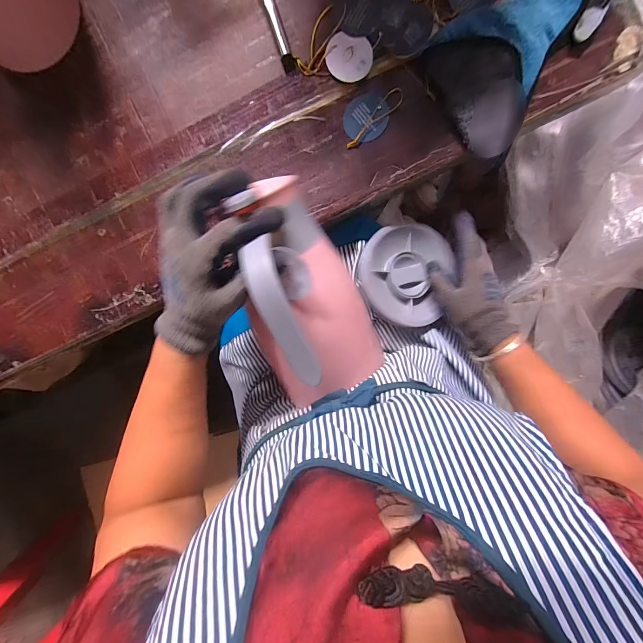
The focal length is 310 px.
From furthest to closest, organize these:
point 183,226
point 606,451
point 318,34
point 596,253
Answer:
point 596,253 > point 318,34 > point 606,451 > point 183,226

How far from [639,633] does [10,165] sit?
0.66 metres

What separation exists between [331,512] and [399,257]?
1.039ft

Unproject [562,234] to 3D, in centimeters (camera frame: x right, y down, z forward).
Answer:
(39.5, -14.3, 50.9)

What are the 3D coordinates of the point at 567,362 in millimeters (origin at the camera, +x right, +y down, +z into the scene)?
(410, 68, 517)

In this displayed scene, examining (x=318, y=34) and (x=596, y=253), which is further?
(x=596, y=253)

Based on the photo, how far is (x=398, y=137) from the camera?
362mm

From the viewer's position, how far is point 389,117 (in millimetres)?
360

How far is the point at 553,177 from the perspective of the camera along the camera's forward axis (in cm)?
49.2

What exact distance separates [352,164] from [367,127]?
43 millimetres

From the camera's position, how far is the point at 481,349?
0.38 m

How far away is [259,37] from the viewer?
0.35 m

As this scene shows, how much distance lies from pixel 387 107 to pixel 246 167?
6.94 inches

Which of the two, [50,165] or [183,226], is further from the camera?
[50,165]

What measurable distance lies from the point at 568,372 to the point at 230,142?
624 mm

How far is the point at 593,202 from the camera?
1.474ft

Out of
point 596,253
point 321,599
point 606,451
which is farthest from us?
point 596,253

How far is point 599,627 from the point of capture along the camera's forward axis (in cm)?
13.6

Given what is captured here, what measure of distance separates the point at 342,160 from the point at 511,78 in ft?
0.64

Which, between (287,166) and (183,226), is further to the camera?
(287,166)

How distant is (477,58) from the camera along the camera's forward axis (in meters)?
0.34

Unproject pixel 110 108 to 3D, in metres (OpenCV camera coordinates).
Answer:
(-0.251, -0.254, 0.370)

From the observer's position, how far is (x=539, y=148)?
1.559 ft
